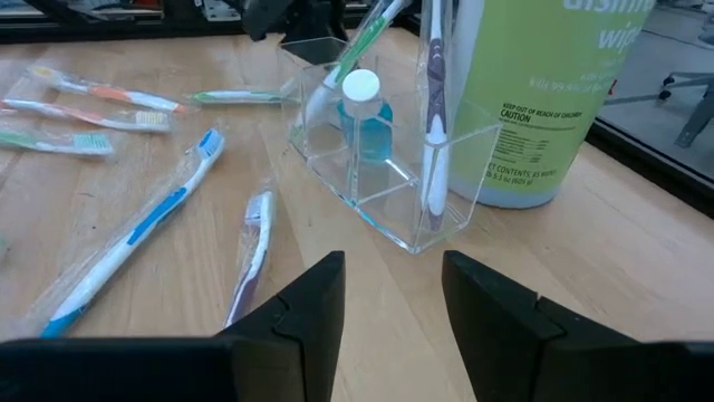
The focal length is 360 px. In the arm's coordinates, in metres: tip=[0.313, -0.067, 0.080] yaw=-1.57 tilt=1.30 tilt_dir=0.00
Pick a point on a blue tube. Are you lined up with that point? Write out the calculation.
Blue tube: pixel (363, 117)
Spot straight below the gripper: (377, 398)
Error right in the image ~ -0.008 m
Error up in the image ~ 0.133 m
Image right, in the arm's axes = (cos(yaw), sin(yaw)) = (cos(-1.57), sin(-1.57)) = (0.001, -1.000)
Image up, in the arm's axes = (-sin(yaw), cos(yaw)) = (1.000, 0.001)
Move = error right * image right + error up * image up = -0.008 * (0.001, -1.000) + 0.133 * (1.000, 0.001) = (0.133, 0.008) m
Target = tip + move = (0.313, -0.067) + (0.133, 0.008) = (0.446, -0.059) m
Distance to move = sqrt(0.133**2 + 0.008**2) = 0.133 m
Lined up (within 0.02 m)? 0.133 >= 0.02, so no
